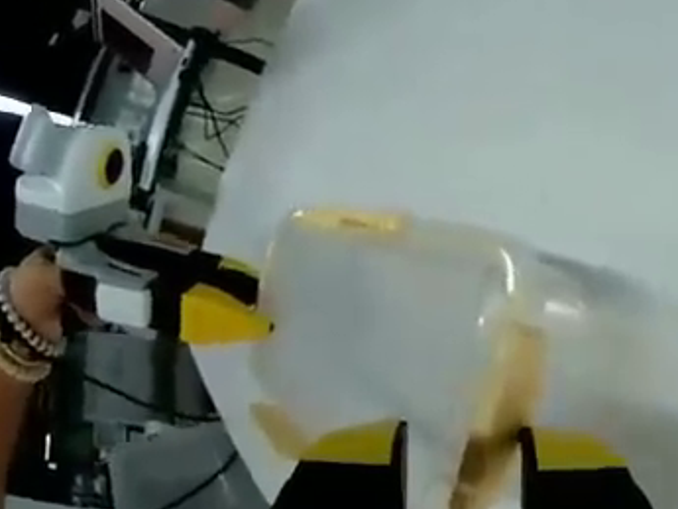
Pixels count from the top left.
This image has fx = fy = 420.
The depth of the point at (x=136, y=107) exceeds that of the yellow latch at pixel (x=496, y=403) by 4221 mm.
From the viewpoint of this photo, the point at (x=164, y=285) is 210 mm away.
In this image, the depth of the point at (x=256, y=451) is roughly 407 mm.
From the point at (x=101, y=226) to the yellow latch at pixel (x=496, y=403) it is 253 mm.
